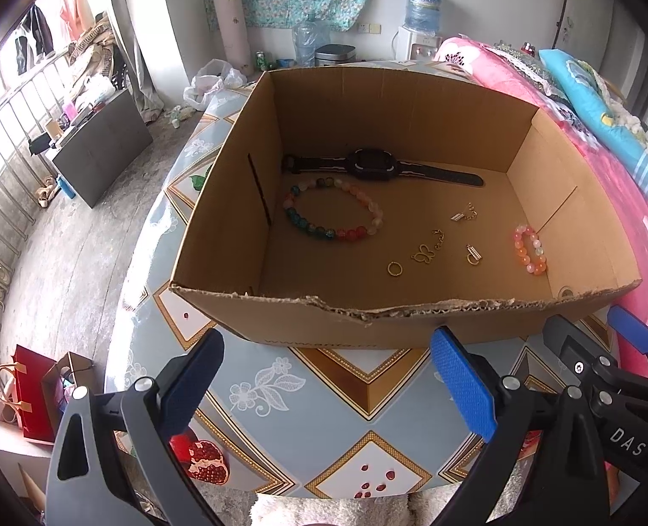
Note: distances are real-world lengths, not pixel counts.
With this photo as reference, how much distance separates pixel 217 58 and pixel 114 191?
122.1 centimetres

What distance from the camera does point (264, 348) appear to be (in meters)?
0.188

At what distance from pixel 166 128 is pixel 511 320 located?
69.16 inches

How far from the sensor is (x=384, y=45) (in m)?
1.460

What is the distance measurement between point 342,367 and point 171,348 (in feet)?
0.473

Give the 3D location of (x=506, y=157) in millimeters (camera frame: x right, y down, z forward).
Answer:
(230, -133, 249)

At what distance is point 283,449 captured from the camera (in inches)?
5.93

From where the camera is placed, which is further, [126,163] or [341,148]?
[126,163]

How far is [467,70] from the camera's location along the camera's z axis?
19.79 inches

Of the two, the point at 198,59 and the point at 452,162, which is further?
the point at 198,59

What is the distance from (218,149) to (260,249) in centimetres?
19.0

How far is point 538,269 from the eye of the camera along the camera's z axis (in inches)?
7.79

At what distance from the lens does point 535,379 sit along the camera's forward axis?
0.157 metres

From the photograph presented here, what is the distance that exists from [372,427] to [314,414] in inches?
1.71

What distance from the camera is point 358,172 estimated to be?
0.254m

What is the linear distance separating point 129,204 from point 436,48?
2.150m

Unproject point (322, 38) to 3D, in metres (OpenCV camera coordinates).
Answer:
(-0.021, -1.572, 1.318)

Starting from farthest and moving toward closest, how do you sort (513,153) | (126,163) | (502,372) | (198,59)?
(198,59), (126,163), (513,153), (502,372)

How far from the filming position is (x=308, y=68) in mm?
191

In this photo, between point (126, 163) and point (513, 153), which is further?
point (126, 163)

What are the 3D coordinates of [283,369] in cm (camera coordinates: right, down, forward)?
(-3.0, 7.9, 18.0)

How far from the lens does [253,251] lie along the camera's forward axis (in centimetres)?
19.4

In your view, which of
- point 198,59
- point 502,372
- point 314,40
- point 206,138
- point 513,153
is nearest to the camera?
point 502,372
